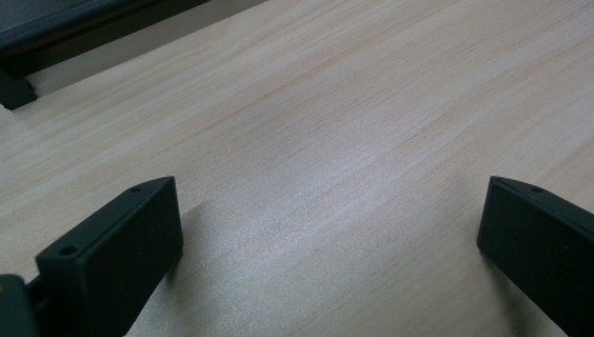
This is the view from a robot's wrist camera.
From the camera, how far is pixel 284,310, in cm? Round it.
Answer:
About 10 centimeters.
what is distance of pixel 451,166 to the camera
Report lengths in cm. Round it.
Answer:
It's 12 centimeters away.
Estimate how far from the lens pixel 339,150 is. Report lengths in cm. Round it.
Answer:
Estimated at 13 centimeters.
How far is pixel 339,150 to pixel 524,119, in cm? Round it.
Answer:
They're about 8 centimeters apart.
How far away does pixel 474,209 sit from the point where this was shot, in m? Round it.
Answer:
That's 0.12 meters.
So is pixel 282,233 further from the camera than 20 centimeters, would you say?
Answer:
Nope.
